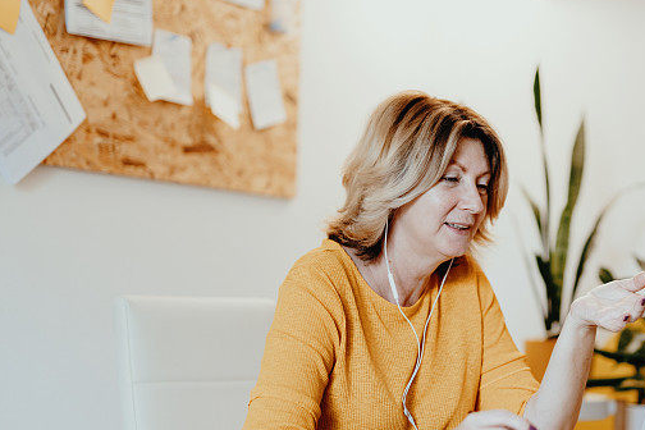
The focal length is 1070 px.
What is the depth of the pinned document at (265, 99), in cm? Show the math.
Opposite edges: (258, 61), (271, 127)
True span ≈ 19.8 cm
Span in pixels = sqrt((271 - 258)^2 + (127 - 61)^2) = 67 px
Depth = focal length * true span / span in pixels = 1070 * 19.8 / 67 = 316.2 cm
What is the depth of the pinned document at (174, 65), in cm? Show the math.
Opposite edges: (186, 36), (186, 105)
True span ≈ 18.2 cm
Span in pixels = 105 - 36 = 69 px
Depth = focal length * true span / span in pixels = 1070 * 18.2 / 69 = 282.2 cm
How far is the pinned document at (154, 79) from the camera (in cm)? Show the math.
Opposite edges: (145, 57), (168, 101)
True span ≈ 12.9 cm
Span in pixels = sqrt((168 - 145)^2 + (101 - 57)^2) = 50 px
Depth = focal length * true span / span in pixels = 1070 * 12.9 / 50 = 276.1 cm
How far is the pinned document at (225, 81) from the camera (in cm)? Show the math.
Opposite edges: (223, 45), (223, 122)
True span ≈ 21.5 cm
Span in pixels = 122 - 45 = 77 px
Depth = focal length * true span / span in pixels = 1070 * 21.5 / 77 = 298.8 cm
